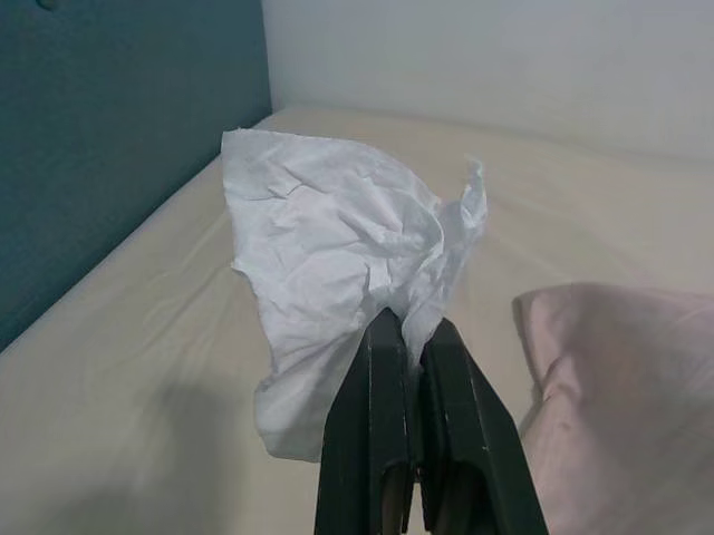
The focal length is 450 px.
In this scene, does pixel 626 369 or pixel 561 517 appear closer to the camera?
pixel 561 517

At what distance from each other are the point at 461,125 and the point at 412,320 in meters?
0.83

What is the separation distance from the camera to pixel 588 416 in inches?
13.64

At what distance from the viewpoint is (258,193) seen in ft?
0.43

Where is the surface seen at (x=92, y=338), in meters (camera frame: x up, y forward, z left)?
(-0.063, 0.387, 0.228)

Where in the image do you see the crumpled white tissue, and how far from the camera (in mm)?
(345,269), 125 mm

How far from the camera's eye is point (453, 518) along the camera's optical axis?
0.07 meters

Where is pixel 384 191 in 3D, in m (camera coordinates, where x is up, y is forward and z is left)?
(0.021, 0.128, -0.007)

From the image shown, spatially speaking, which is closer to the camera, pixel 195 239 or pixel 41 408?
pixel 41 408

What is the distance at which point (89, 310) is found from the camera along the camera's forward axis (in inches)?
16.20

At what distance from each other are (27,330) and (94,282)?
0.228 feet

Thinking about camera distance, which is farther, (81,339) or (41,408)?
(81,339)

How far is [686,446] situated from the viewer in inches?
10.61

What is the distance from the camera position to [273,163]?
133 mm

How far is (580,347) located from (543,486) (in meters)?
0.14

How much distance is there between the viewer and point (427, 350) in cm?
8.2

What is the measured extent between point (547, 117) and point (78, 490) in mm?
861

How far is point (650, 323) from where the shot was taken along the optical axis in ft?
1.12
